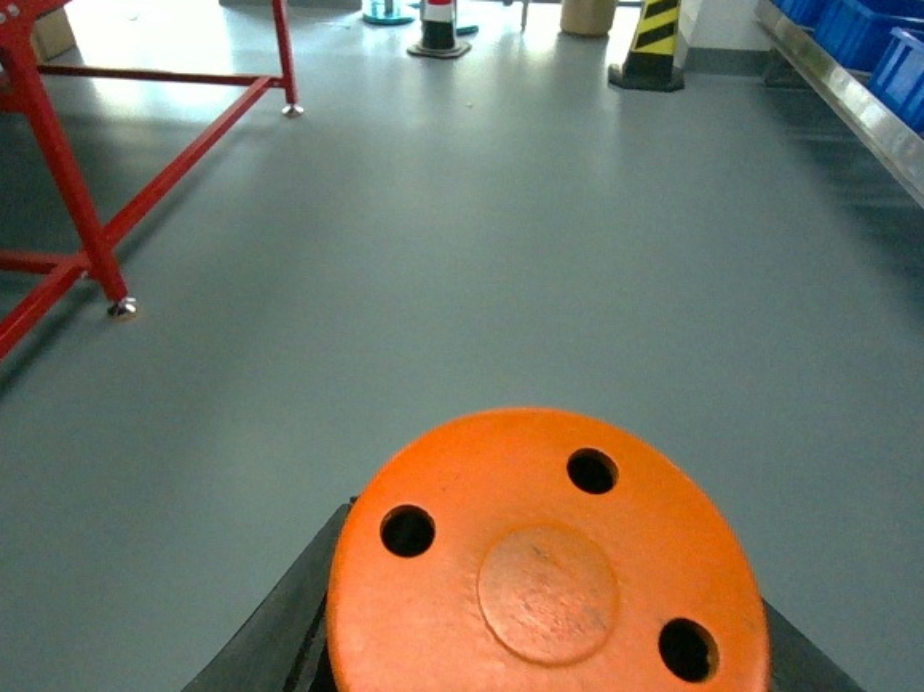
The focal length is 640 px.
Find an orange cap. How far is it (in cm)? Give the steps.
Pixel: (549, 587)
Edge pixels: (332, 574), (752, 574)
Size in pixels = 752 - 332 = 420 px
Actual size: about 4.6 cm
Distance = focal length * actual size / size in pixels = 640 * 4.6 / 420 = 7.0 cm
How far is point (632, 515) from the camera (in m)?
0.069
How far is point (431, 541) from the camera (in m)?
0.069
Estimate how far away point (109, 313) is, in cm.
168.6
